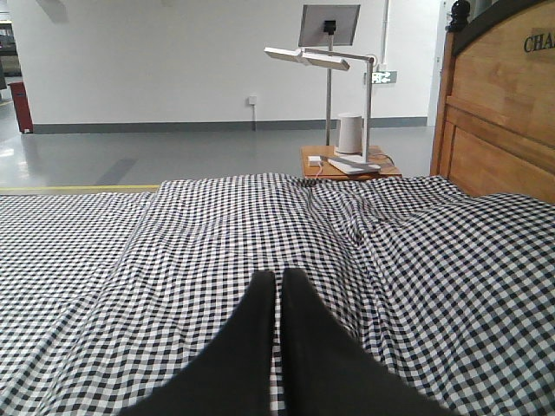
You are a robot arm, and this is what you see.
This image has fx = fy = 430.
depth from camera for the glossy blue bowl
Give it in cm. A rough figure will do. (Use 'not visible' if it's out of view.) not visible
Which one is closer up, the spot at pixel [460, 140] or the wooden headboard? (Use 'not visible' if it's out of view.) The wooden headboard.
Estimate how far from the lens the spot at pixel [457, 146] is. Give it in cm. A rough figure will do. 141 centimetres.
